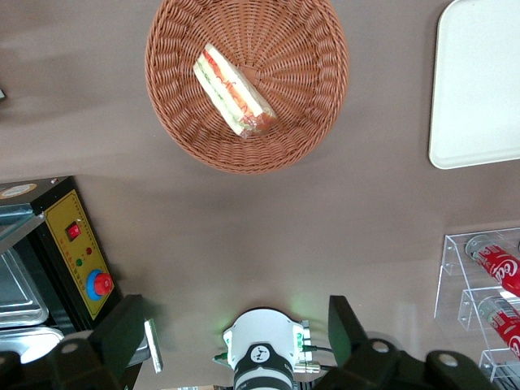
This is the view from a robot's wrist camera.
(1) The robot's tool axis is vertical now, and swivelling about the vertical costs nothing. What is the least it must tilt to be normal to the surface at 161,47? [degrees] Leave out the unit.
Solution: 62
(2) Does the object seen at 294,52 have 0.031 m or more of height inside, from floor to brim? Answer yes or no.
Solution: Yes
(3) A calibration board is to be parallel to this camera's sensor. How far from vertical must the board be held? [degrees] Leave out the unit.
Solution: 65
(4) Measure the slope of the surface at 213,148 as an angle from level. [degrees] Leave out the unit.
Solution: 59
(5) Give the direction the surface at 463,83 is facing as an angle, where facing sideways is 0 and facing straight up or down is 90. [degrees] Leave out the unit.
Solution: 89
